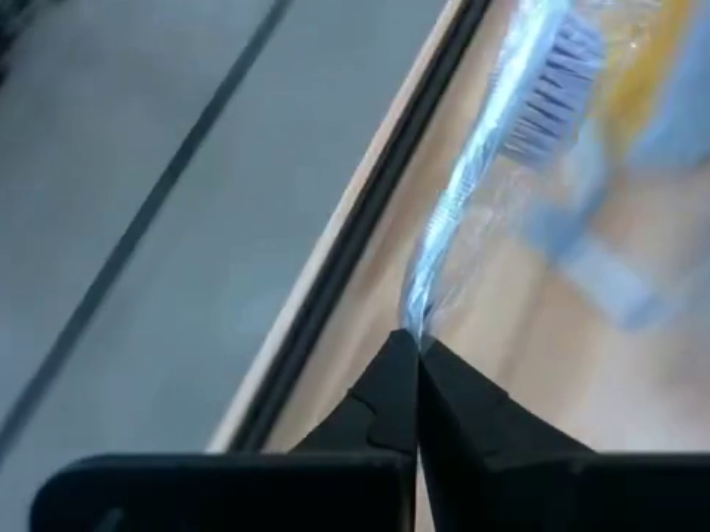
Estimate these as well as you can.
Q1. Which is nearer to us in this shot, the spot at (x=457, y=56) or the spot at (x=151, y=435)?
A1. the spot at (x=457, y=56)

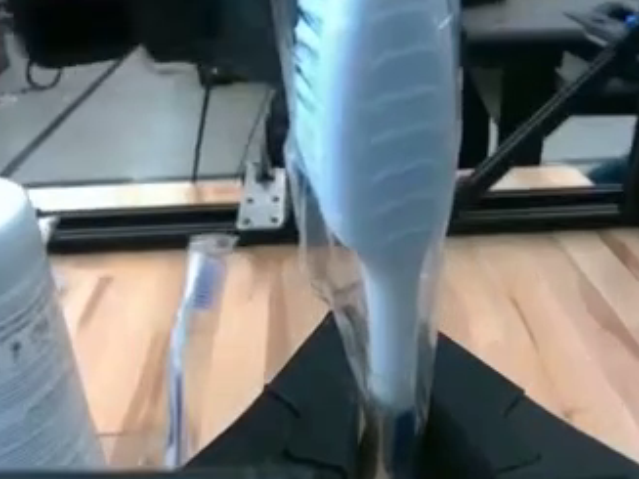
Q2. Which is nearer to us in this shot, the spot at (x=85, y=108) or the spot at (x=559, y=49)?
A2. the spot at (x=559, y=49)

